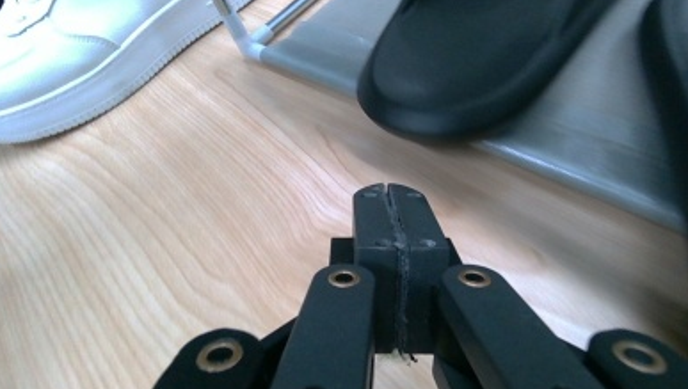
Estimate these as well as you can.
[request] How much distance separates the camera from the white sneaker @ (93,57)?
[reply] Approximately 11.1 in.
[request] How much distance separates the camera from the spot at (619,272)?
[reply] Approximately 5.5 in.
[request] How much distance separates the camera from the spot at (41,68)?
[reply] Approximately 10.7 in.
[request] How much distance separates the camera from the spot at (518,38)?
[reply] Approximately 6.8 in.
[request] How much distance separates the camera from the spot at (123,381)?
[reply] Approximately 6.8 in.
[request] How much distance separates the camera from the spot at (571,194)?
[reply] Approximately 6.4 in.
